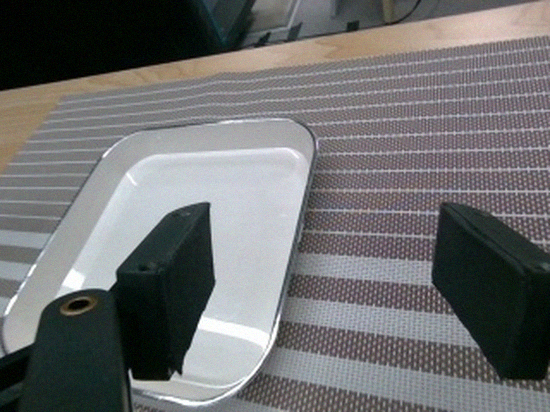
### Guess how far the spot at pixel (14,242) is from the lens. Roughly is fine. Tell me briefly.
I'd estimate 27 centimeters.

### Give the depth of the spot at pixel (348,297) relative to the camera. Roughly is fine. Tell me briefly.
The camera is 16 centimeters from the spot at pixel (348,297).

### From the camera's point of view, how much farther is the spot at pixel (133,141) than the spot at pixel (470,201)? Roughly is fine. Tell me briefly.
Roughly 9 centimeters.

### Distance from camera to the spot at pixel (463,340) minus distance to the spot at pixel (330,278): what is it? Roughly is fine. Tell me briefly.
Looks like -3 centimeters.

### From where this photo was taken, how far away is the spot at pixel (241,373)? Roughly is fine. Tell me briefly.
16 centimeters, roughly.

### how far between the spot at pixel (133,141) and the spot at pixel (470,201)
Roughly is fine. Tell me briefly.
I'd say 21 centimeters.

